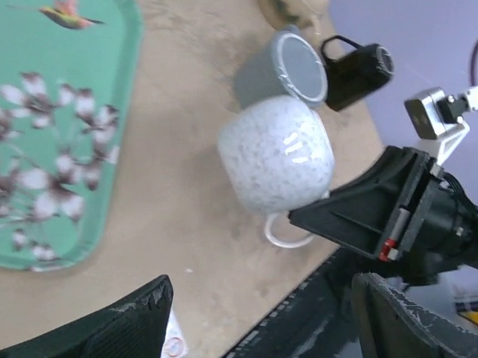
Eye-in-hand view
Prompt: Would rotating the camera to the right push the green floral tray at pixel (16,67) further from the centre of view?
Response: Yes.

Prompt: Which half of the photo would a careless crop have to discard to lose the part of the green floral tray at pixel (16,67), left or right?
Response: Left.

